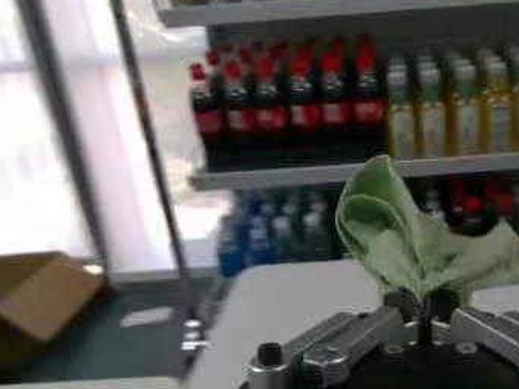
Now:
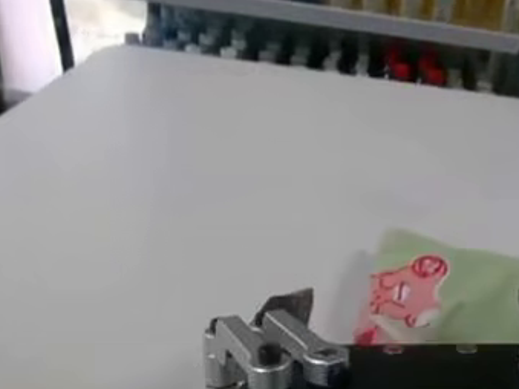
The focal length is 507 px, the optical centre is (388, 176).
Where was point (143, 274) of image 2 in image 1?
out of view
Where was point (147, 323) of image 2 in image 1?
out of view
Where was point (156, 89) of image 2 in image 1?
[299, 313]
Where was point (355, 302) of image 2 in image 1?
out of view
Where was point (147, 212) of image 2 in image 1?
out of view
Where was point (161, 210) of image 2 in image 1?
out of view
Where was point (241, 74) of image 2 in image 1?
[361, 277]
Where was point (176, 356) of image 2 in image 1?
out of view
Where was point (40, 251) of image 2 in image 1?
out of view
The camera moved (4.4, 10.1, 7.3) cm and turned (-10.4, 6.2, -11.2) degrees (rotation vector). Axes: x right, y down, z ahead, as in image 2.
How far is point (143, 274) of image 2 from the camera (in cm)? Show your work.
Same point in image 1: out of view, so can't triangulate
Estimated depth: about 28.2 cm
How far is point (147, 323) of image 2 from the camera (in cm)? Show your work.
Same point in image 1: out of view, so can't triangulate
Estimated depth: about 25.6 cm
